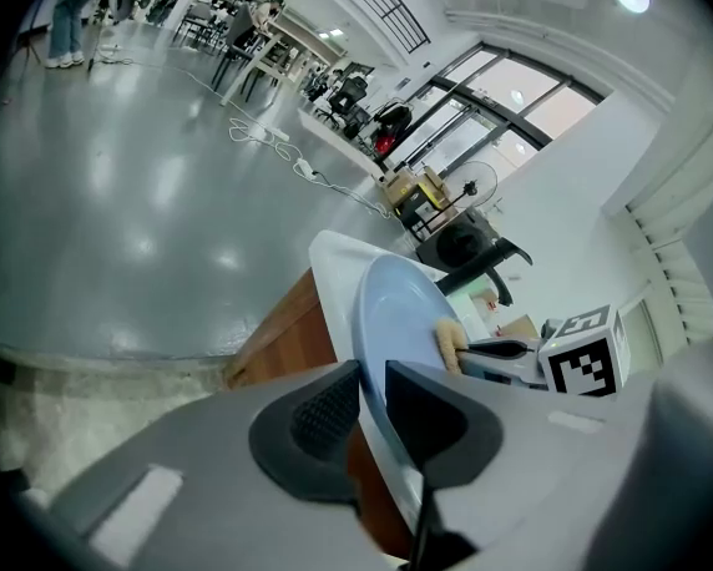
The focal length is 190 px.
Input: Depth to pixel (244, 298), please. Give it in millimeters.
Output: 600 millimeters
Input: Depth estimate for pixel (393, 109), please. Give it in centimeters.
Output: 288.9 centimeters
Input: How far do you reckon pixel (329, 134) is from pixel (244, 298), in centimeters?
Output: 308.3 centimeters
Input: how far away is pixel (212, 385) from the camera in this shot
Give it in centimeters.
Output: 45.0 centimeters
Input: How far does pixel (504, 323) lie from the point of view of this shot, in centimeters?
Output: 203.3 centimeters
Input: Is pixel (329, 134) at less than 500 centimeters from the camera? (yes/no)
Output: yes
